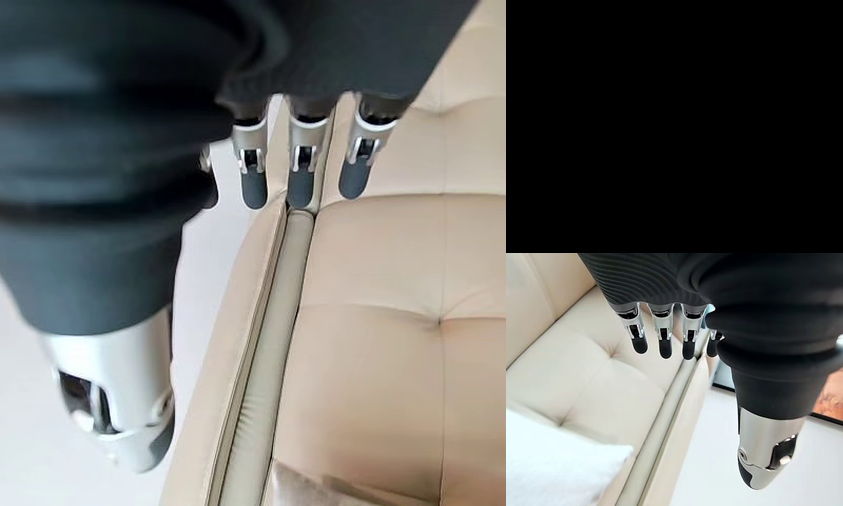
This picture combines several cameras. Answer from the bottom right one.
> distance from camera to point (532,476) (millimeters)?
209 mm.
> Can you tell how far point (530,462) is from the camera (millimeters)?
212 mm.
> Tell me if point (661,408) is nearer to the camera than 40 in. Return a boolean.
True
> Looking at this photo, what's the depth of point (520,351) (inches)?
16.0 in.
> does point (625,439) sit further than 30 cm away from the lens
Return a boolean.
True
